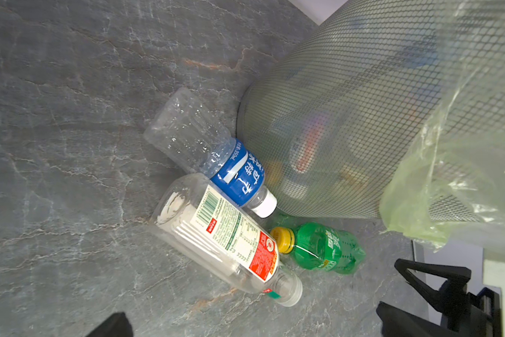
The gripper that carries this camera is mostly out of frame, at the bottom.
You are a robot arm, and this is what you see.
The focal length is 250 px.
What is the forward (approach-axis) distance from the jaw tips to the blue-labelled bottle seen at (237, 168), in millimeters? 175
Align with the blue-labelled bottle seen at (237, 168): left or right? left
